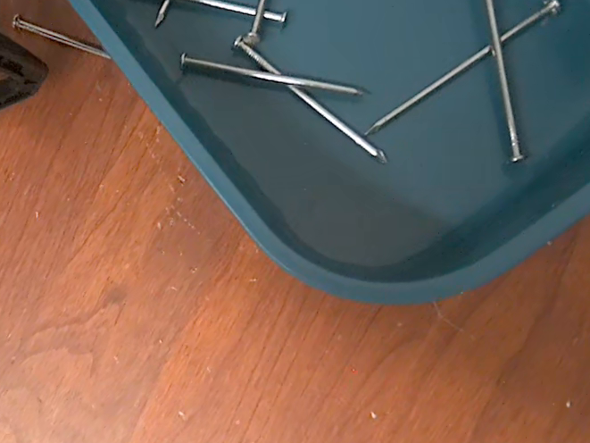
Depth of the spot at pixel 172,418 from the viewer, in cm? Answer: 23.7 cm.
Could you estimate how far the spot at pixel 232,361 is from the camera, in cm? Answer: 24.0 cm.
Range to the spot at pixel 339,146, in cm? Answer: 25.1 cm.
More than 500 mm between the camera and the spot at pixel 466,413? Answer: Nope.
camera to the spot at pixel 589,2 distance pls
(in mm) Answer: 259 mm.
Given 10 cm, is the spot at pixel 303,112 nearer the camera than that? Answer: Nope.
